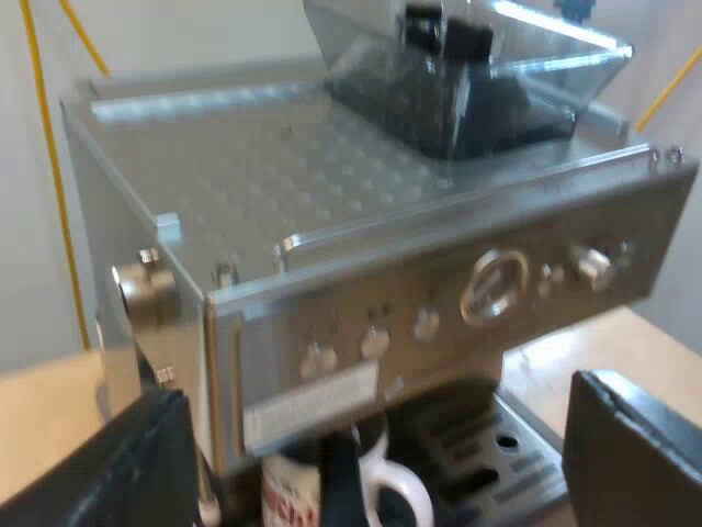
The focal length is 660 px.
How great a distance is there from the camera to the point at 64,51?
0.855 metres

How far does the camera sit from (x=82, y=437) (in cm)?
59.2

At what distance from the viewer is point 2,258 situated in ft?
3.158

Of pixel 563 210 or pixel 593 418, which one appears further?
pixel 563 210

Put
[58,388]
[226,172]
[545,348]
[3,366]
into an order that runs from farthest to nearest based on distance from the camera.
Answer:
[3,366], [545,348], [58,388], [226,172]

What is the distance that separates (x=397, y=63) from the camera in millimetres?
366

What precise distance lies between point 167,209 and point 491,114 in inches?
6.90

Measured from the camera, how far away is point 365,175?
1.122ft

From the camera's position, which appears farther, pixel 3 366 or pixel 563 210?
pixel 3 366

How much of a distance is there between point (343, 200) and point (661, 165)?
0.189 metres

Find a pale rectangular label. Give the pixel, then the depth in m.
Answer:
(312, 404), 0.304 m

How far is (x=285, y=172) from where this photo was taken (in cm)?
33.9

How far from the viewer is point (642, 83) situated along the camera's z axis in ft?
4.467

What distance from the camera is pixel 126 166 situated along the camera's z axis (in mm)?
330

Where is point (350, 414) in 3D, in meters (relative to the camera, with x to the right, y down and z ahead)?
(-0.005, 0.066, 0.325)

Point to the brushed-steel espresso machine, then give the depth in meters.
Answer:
[252,176], 0.333 meters

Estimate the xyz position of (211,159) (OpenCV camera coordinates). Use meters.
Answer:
(-0.077, -0.062, 0.345)

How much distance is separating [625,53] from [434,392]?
0.300m

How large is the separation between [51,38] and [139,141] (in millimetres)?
597

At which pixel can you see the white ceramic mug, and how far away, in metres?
[294, 494], 0.409 metres
